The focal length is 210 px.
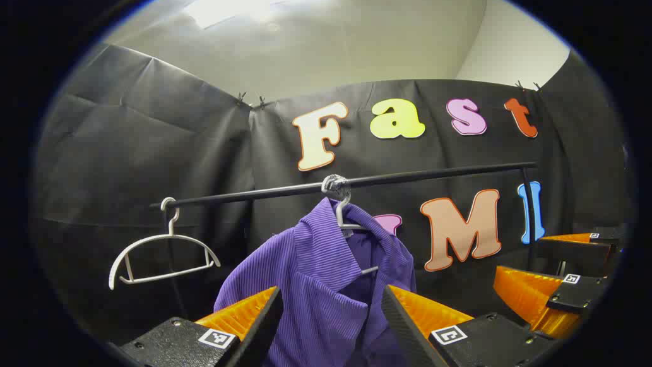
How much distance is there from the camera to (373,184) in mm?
331

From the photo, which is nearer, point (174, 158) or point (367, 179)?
point (367, 179)

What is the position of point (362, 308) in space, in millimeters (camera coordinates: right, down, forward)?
(41, 158, 183)

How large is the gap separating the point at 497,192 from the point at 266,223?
3.093 ft

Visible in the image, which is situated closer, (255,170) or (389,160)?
(389,160)

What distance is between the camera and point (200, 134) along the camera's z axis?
26.16 inches

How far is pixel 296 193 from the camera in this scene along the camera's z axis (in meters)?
0.33

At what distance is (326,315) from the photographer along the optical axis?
209 millimetres

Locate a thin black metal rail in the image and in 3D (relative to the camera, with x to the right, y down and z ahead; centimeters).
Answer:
[369,183], at (7.2, 0.0, 33.0)

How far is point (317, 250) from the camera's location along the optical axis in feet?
0.78

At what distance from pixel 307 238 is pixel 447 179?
0.62m

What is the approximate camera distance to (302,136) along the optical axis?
892 millimetres

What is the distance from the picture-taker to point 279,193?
33.4cm

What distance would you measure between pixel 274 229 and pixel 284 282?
594 mm

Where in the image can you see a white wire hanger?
[339, 217]

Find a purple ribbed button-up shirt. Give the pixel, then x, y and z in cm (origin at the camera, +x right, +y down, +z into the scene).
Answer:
(318, 307), at (-1.1, 18.0, 21.5)

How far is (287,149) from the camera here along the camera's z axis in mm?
909

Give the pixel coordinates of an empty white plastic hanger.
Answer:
[164,259]

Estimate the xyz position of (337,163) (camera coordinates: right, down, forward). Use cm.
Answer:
(4.8, -9.3, 80.9)

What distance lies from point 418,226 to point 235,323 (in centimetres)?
68.3

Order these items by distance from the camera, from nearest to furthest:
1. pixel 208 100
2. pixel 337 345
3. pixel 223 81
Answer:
pixel 337 345 → pixel 208 100 → pixel 223 81
